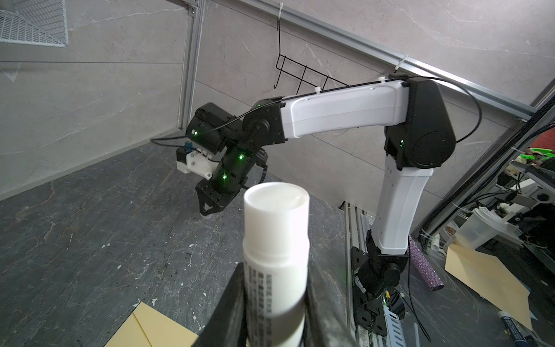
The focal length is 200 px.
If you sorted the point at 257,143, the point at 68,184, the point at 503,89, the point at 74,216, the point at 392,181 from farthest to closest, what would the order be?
the point at 503,89
the point at 68,184
the point at 74,216
the point at 392,181
the point at 257,143

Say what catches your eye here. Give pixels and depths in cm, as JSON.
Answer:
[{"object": "white glue stick", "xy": [275, 240], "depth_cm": 6.4}]

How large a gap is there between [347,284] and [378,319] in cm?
8.4

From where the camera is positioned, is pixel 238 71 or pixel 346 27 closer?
pixel 346 27

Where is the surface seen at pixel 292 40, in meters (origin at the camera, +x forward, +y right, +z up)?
(0.601, 0.049, 0.392)

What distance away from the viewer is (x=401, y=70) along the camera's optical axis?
21.53 inches

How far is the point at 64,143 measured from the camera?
456 mm

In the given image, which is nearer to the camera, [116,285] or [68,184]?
[116,285]

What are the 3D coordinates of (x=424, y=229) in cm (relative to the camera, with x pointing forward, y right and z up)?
(73.1, 53.9, -19.0)

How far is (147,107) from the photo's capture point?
0.633 meters

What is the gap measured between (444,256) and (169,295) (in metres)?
0.879

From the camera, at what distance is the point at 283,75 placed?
653mm

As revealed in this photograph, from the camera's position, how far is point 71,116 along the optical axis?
0.445 meters

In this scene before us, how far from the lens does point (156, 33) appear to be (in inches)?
21.70

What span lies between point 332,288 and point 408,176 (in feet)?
0.970

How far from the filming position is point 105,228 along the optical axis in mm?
399

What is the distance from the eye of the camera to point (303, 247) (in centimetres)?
7.0

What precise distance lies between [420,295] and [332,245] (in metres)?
0.259
